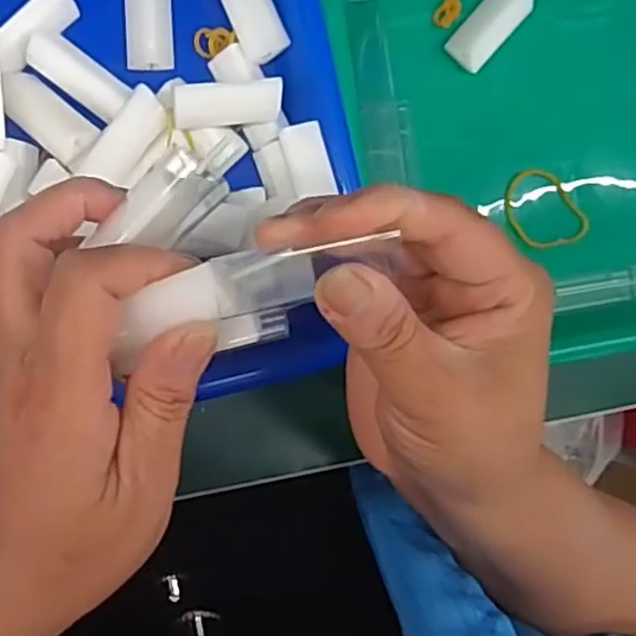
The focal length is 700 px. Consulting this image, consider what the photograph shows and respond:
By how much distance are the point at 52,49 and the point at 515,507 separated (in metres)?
0.25

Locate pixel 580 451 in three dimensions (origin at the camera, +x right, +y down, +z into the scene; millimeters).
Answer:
(275, 142, 838)

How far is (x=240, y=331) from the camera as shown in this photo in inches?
8.34

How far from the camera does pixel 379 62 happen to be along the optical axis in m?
0.34

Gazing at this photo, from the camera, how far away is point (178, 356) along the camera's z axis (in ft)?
0.63

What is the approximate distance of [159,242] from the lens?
206 millimetres

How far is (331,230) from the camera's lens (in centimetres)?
19.9

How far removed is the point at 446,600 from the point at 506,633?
0.02 meters

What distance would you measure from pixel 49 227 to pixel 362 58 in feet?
0.65

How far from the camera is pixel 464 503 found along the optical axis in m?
0.24

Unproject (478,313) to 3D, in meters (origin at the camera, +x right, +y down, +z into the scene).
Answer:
(0.046, -0.002, 0.224)

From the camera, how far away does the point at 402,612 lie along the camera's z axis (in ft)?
0.86

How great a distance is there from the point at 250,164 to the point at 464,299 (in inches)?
5.37

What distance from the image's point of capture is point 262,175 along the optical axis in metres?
0.32

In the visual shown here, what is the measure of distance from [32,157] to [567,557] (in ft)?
0.87

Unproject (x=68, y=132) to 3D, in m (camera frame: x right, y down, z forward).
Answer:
(-0.104, -0.077, 0.273)

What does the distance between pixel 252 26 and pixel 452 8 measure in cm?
10.5

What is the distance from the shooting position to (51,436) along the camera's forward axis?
0.18 meters
